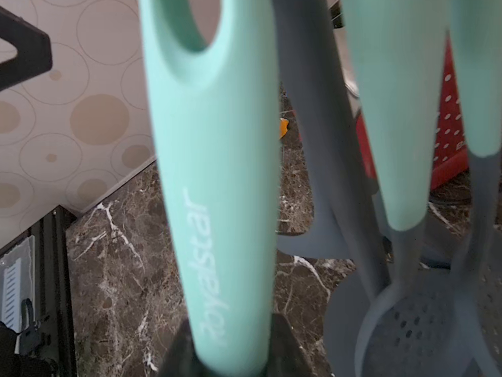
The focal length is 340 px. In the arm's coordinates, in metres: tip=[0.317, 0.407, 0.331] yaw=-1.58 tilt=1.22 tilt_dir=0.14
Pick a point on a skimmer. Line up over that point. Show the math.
Skimmer: at (211, 154)
Going straight down, the gripper lands at: (235, 333)
Error right in the picture ≈ 0.020 m (as if seen from straight overhead; perspective puts the point's pixel left of the landing spot)
Error up in the picture ≈ 0.008 m
Picture right, in the arm's axes = (cos(yaw), sin(yaw)) = (cos(-1.58), sin(-1.58)) = (-0.009, -1.000)
Picture up, in the arm's axes = (-sin(yaw), cos(yaw)) = (1.000, -0.009)
Move = error right × picture right + error up × picture up = 0.020 × (-0.009, -1.000) + 0.008 × (1.000, -0.009) = (0.008, -0.020) m
New position = tip + move = (0.317, 0.407) + (0.008, -0.020) = (0.325, 0.387) m
Length of the move = √(0.008² + (-0.020)²) = 0.022 m
Lined up already (within 0.02 m)? 0.022 ≥ 0.02, so no
